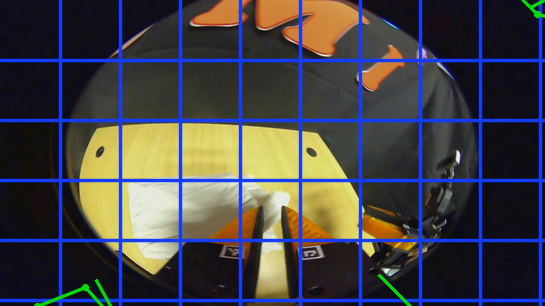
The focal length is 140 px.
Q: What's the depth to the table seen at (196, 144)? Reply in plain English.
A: Along the camera's viewing axis, the table seen at (196, 144) is 0.411 m out.
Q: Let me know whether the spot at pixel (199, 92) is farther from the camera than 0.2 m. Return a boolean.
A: true
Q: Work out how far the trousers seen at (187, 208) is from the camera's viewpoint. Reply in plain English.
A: From the lens, the trousers seen at (187, 208) is about 0.244 m away.
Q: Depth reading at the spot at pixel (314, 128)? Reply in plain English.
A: Measured from the camera, the spot at pixel (314, 128) is 0.653 m away.
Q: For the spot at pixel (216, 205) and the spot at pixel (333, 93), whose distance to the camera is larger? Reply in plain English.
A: Between the spot at pixel (333, 93) and the spot at pixel (216, 205), the one that lies farther from the camera is the spot at pixel (333, 93).
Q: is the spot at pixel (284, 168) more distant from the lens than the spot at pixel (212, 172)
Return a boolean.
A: true
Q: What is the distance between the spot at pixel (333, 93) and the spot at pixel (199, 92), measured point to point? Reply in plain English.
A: Going straight from the spot at pixel (333, 93) to the spot at pixel (199, 92) covers 0.466 m.
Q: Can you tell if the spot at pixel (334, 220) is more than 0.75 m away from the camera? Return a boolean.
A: false
